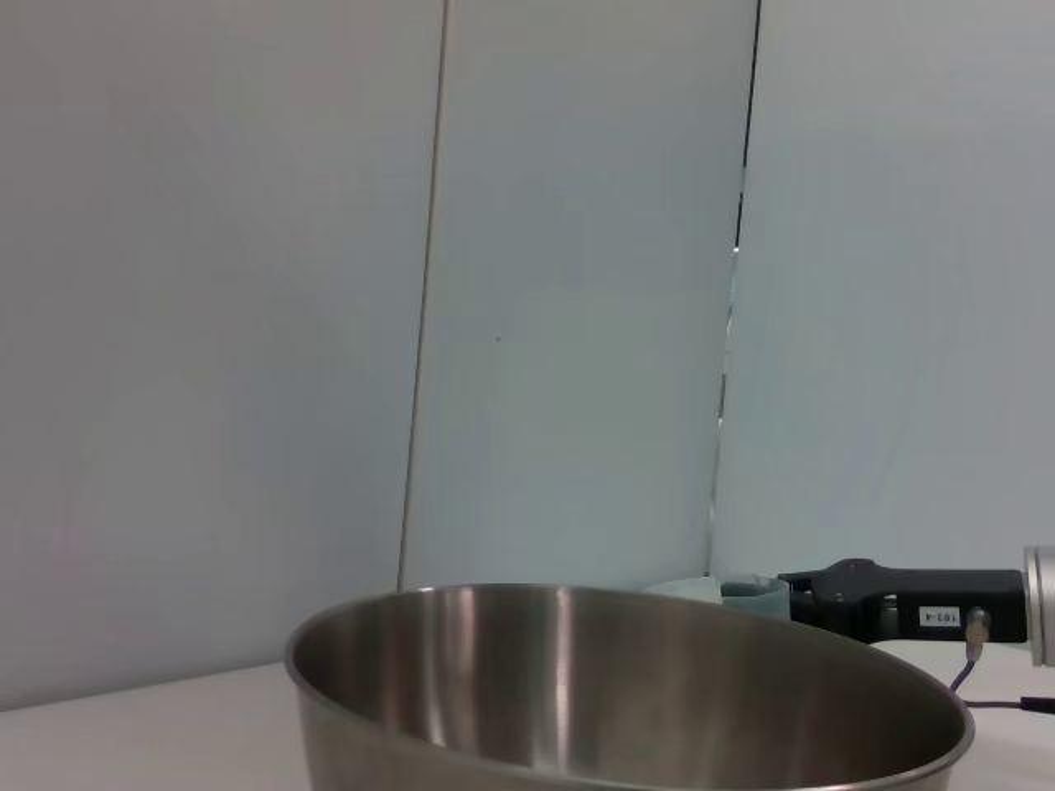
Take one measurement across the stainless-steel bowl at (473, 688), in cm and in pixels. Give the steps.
Actual size ≈ 20.6 cm
Edges: (300, 688), (945, 688)
Size in pixels = 945 − 300 = 645 px
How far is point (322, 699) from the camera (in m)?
0.275
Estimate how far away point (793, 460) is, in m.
0.906
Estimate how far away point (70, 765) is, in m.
0.431
